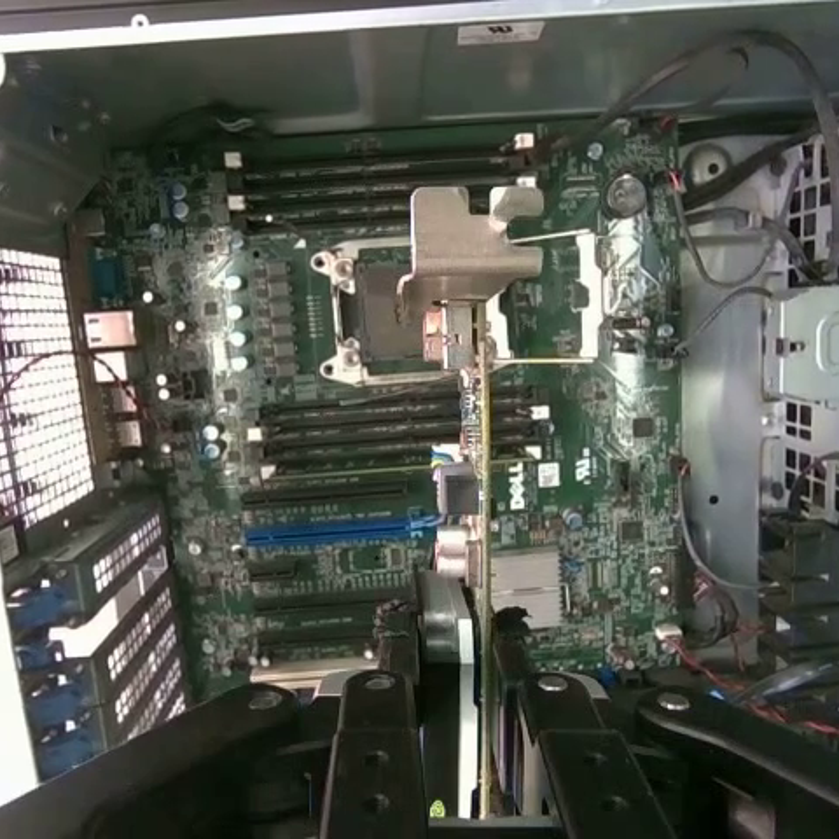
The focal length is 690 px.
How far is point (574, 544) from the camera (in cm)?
38.6
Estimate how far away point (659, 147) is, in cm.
35.4
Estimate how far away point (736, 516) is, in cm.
40.2
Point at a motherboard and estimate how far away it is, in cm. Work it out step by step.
Location: (305, 420)
Edges: (147, 420), (678, 395)
Size in pixels = sqrt((678 - 147)^2 + (420 - 395)^2) = 532 px
Physical size ≈ 28.5 cm
Depth = focal length * physical size / size in pixels = 690 * 28.5 / 532 = 37.0 cm
